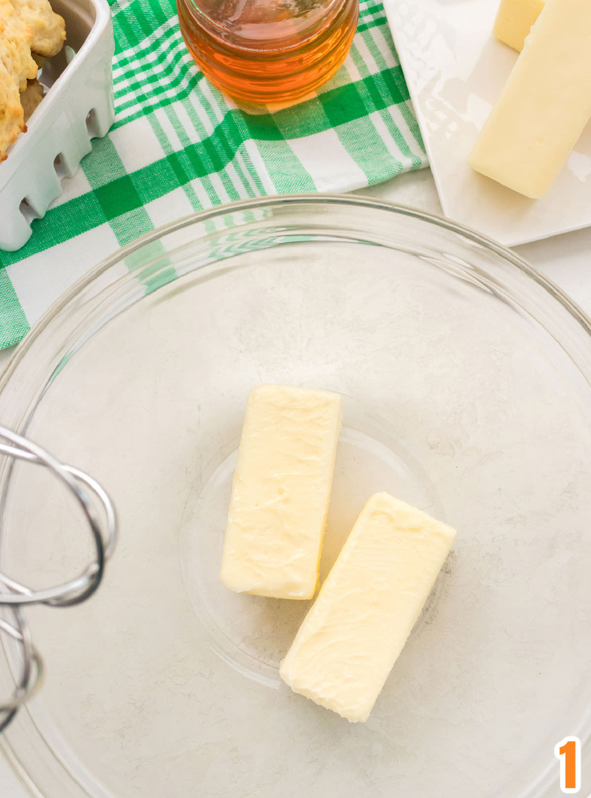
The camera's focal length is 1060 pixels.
Prompt: teleop here, will the stick of butter at (368, 607) fit between the pads at 2 centimeters open?
1. No
2. Yes
Response: 1. No

